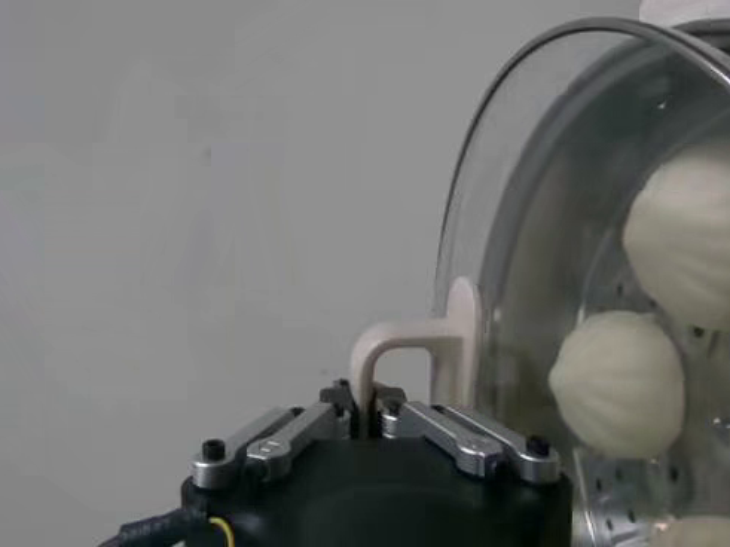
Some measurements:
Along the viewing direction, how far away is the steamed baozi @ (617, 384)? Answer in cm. 24.7 cm
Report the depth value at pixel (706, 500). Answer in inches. 9.1 in
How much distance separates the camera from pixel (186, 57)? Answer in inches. 19.4 in
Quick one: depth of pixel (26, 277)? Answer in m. 0.511 m
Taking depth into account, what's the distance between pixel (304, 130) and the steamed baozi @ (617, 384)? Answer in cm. 38.1 cm
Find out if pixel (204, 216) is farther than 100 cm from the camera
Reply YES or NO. NO
